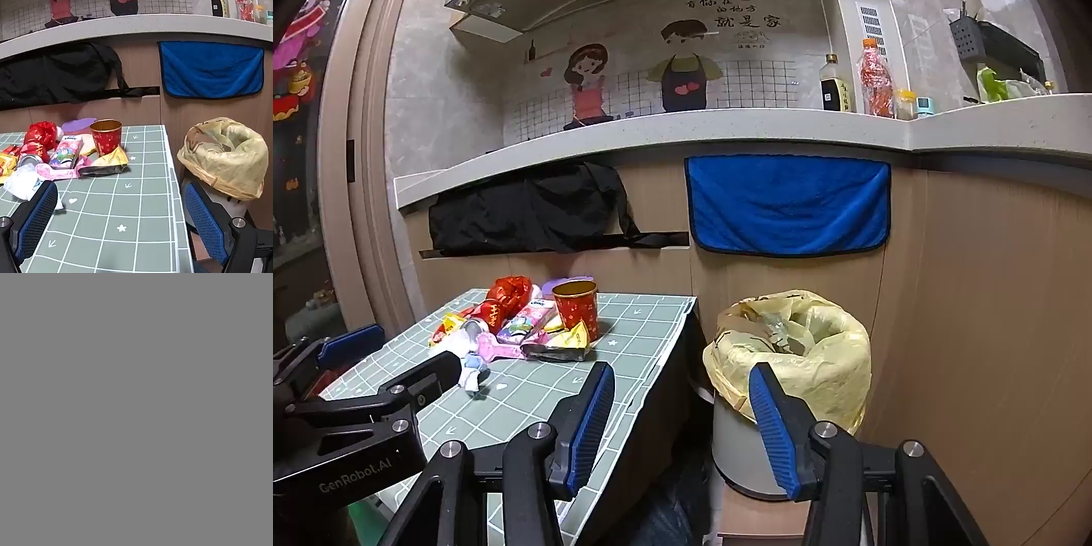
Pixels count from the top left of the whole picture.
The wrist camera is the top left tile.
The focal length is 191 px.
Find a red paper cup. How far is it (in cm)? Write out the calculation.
Position in the image: (106, 136)
Edge pixels: (94, 140), (121, 130)
Size in pixels = sqrt((121 - 94)**2 + (140 - 130)**2) = 29 px
Actual size ~ 6.3 cm
Distance from the camera = focal length * actual size / size in pixels = 191 * 6.3 / 29 = 41.5 cm
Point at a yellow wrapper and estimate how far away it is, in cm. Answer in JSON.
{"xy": [113, 160], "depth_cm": 39.1}
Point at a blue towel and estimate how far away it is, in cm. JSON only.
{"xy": [211, 69], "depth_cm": 49.9}
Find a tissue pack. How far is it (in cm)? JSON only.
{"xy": [68, 151], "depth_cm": 42.8}
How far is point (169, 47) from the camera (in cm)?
48.8
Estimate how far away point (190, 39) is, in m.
0.478
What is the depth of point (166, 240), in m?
0.236
